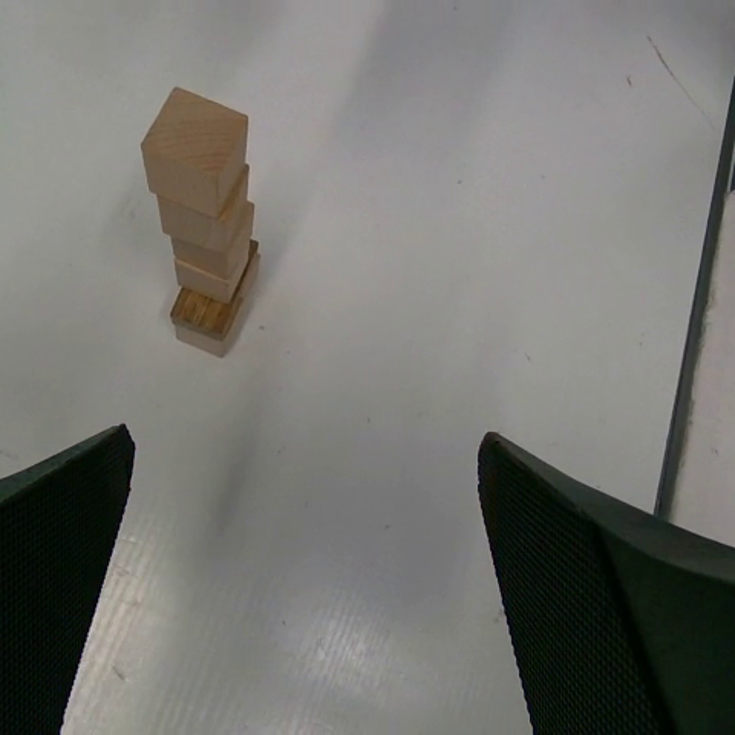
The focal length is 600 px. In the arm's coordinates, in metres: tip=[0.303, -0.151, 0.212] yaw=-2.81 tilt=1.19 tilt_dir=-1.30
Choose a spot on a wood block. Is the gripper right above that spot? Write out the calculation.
Wood block: at (193, 149)
Going straight down, the gripper lands at: (262, 507)
Offset right in the image ≈ -0.038 m
Offset up in the image ≈ 0.111 m
Image right, in the arm's axes = (cos(yaw), sin(yaw)) = (cos(-2.81), sin(-2.81)) = (-0.946, -0.326)
Image up, in the arm's axes = (-sin(yaw), cos(yaw)) = (0.326, -0.946)
Move = offset right × image right + offset up × image up = -0.038 × (-0.946, -0.326) + 0.111 × (0.326, -0.946) = (0.072, -0.093) m
Goal = tip + move = (0.303, -0.151) + (0.072, -0.093) = (0.375, -0.244) m
Distance to move = √(0.072² + (-0.093)²) = 0.118 m
Lined up (within 0.02 m)? 0.118 ≥ 0.02, so no
